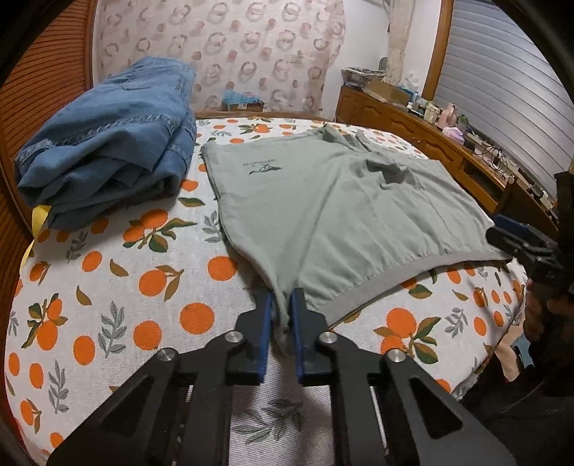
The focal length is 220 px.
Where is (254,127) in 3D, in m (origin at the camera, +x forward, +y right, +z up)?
(0.324, -0.045, 0.188)

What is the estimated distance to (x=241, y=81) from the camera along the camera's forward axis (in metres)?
1.533

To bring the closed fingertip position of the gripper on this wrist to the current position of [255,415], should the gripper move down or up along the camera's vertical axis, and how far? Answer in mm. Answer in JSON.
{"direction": "down", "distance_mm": 48}

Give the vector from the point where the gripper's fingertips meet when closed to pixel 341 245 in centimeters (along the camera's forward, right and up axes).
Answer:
(3.0, 4.4, 3.3)

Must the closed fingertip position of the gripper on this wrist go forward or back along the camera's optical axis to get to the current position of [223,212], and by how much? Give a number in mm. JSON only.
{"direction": "forward", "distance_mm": 37}

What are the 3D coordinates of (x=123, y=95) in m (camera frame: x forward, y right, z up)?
(0.137, -0.154, 0.144)

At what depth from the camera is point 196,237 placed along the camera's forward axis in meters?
0.155

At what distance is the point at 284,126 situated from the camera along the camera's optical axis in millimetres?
347

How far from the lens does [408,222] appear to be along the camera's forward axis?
205 millimetres

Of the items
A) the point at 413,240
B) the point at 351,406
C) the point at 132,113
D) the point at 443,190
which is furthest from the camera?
the point at 443,190

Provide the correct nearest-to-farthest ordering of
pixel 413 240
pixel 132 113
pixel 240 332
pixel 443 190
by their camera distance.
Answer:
pixel 240 332, pixel 132 113, pixel 413 240, pixel 443 190

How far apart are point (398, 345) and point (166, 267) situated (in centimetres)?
16.0

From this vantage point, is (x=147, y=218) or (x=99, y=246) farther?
(x=147, y=218)

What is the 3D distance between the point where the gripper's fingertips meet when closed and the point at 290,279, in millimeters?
14

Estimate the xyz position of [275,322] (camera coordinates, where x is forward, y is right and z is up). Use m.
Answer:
(0.114, -0.003, -0.042)

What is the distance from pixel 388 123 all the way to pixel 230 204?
173.4 cm

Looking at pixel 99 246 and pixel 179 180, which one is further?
pixel 179 180

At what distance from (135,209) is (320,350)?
0.606 feet

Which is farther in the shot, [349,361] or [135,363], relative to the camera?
[135,363]

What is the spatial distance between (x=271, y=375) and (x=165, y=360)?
59 millimetres

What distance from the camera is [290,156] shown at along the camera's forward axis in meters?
0.256

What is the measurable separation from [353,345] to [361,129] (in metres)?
0.480

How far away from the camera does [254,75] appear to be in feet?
4.997

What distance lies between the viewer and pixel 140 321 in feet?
0.344

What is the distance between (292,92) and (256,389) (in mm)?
2198

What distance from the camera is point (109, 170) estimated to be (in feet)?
0.389

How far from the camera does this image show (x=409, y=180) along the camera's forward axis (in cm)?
26.3
